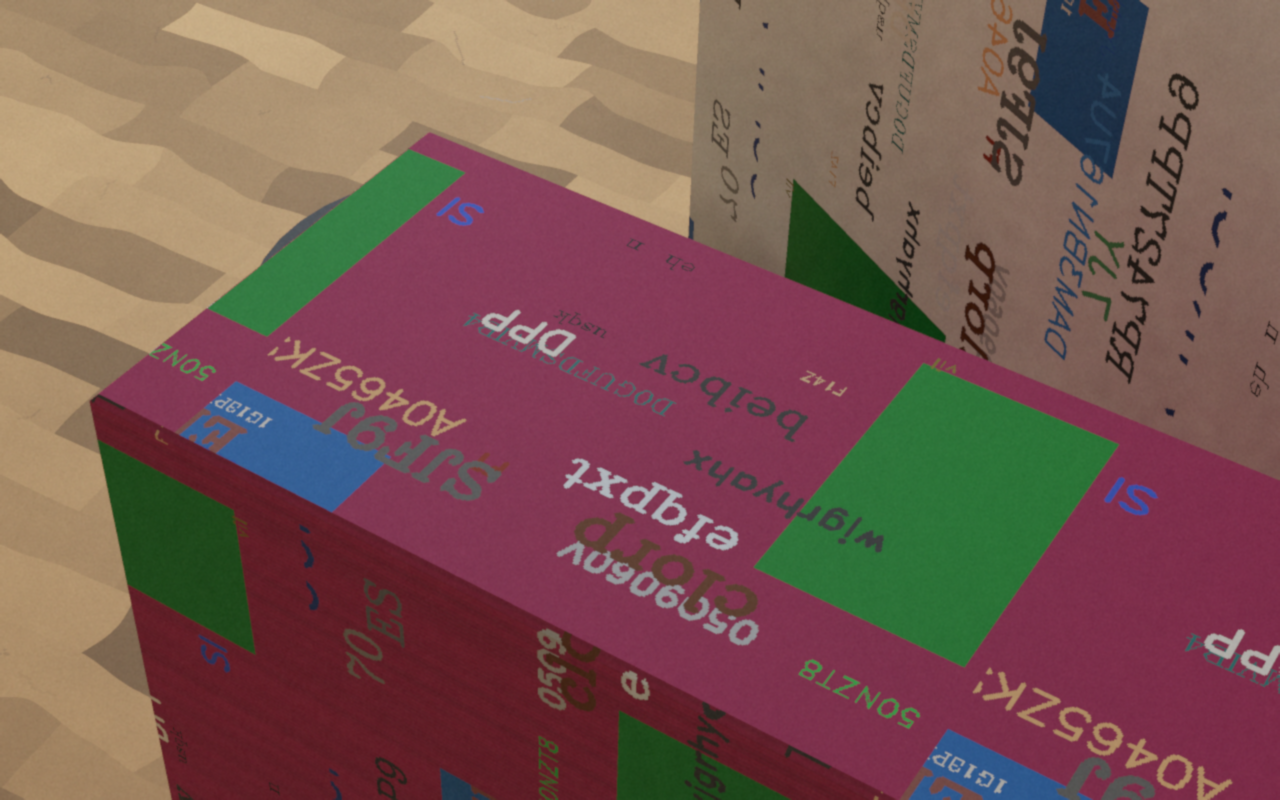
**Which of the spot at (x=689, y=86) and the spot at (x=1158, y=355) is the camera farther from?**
Farther: the spot at (x=689, y=86)

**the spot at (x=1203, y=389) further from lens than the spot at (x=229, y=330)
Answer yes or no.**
yes

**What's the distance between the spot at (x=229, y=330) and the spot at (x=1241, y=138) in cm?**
Somewhere around 13.8 centimetres.

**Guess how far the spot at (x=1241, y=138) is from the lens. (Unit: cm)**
Roughly 28.1 centimetres.

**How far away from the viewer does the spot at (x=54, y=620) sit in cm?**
Close to 44.3 centimetres.

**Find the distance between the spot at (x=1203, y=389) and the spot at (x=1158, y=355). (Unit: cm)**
About 1.0 centimetres apart.

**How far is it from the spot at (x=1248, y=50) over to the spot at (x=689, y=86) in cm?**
It comes to 33.1 centimetres.

